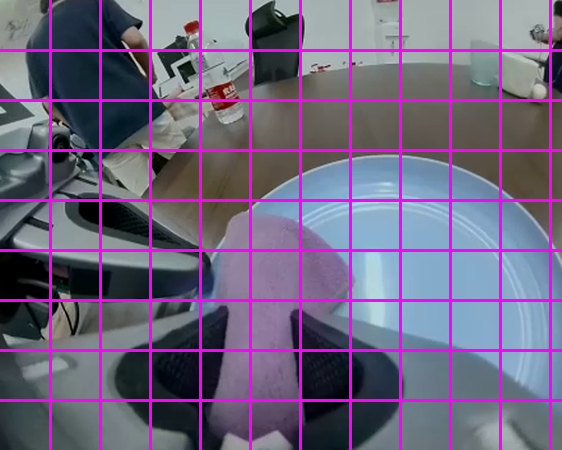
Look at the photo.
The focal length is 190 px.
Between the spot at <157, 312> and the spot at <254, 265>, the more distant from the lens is the spot at <157, 312>.
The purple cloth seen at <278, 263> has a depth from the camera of 10.9 centimetres.
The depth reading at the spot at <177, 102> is 138.0 centimetres.
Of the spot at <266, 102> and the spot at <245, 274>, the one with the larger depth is the spot at <266, 102>.
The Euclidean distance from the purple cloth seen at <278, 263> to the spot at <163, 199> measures 25.4 centimetres.
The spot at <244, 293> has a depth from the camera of 10.1 centimetres.
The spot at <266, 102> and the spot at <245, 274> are 46.6 centimetres apart.
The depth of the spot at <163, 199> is 27.1 centimetres.
